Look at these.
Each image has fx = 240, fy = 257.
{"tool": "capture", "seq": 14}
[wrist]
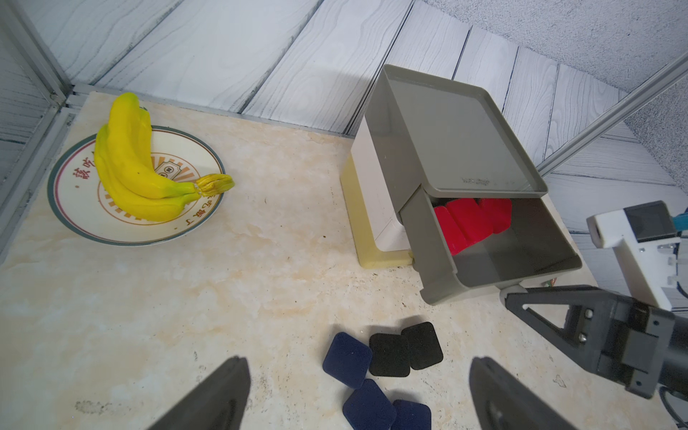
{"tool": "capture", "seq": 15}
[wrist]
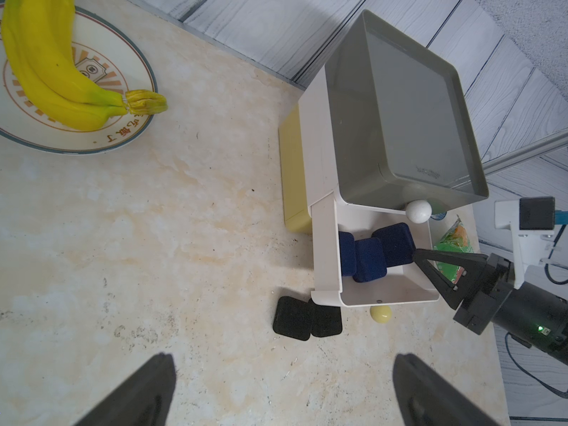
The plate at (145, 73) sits thirty-four centimetres from the camera.
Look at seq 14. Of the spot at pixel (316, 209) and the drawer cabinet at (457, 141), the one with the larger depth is the spot at pixel (316, 209).
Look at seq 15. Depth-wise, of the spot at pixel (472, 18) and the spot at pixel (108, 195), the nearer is the spot at pixel (108, 195).
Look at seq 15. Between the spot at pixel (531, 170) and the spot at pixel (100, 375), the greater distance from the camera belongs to the spot at pixel (531, 170).
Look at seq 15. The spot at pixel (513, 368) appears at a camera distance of sixty-two centimetres.
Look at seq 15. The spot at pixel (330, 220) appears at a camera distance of thirty centimetres.
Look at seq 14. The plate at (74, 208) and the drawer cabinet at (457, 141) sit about forty-nine centimetres from each other.
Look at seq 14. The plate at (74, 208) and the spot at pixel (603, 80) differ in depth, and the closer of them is the plate at (74, 208).
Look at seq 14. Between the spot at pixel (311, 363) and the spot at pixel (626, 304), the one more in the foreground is the spot at pixel (626, 304).
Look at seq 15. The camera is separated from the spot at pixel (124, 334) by twenty-seven centimetres.
